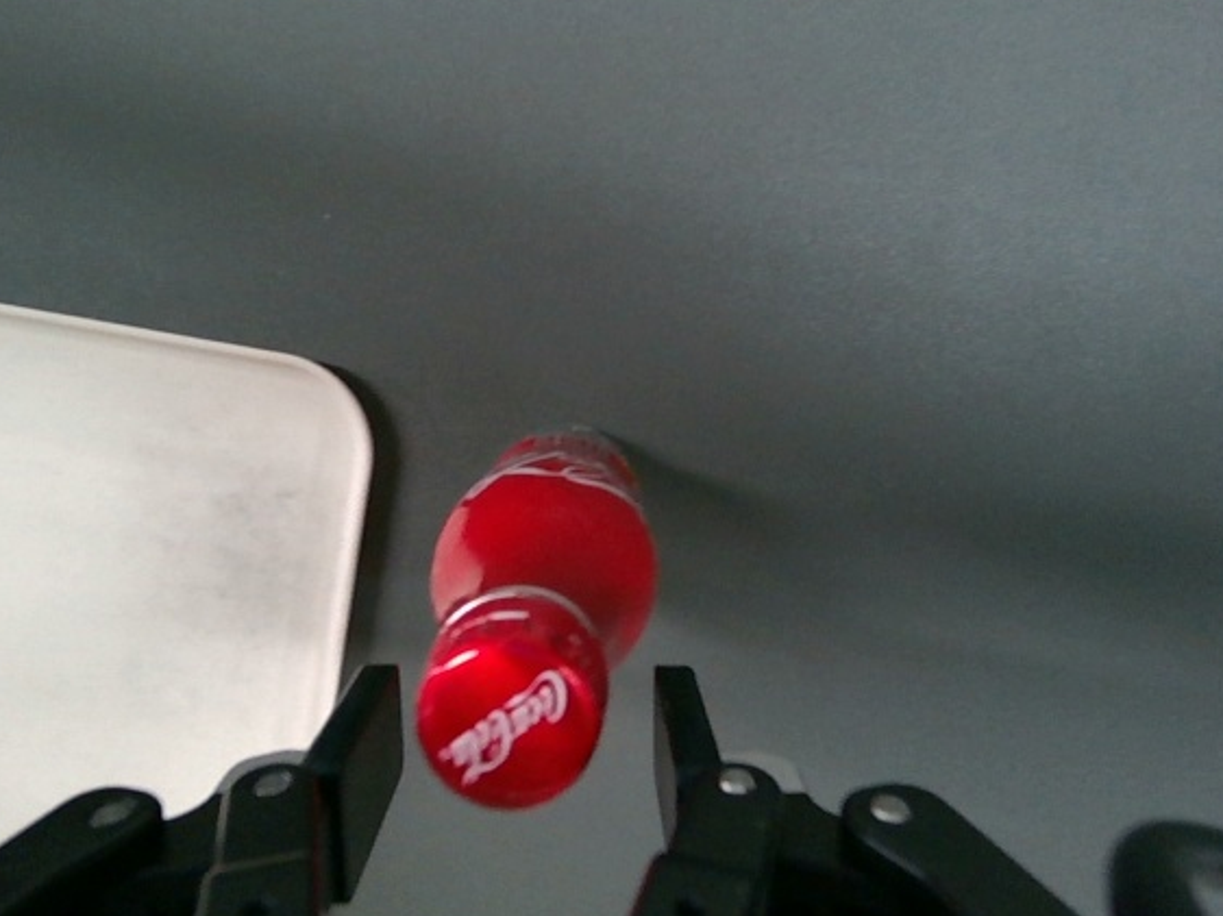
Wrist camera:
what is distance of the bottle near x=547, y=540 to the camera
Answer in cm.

~15.1 cm

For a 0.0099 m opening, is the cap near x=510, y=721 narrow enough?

No

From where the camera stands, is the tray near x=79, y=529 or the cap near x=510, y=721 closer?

The cap

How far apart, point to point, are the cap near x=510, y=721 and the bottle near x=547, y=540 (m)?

~0.047 m

